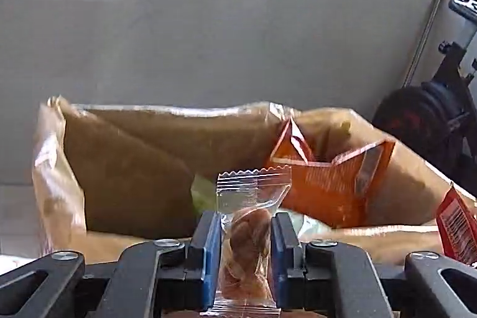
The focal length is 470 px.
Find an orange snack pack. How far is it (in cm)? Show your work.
Pixel: (326, 191)
Edges: (273, 149), (373, 188)
Size in pixels = √((373 - 273)² + (188 - 149)²) = 107 px
True size ≈ 9.3 cm
Depth = focal length · true size / size in pixels = 470 · 9.3 / 107 = 40.9 cm
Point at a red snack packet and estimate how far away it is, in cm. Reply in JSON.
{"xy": [464, 239], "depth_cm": 21.4}
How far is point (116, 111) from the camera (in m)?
0.372
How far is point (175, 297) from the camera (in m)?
0.097
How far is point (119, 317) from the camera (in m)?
0.072
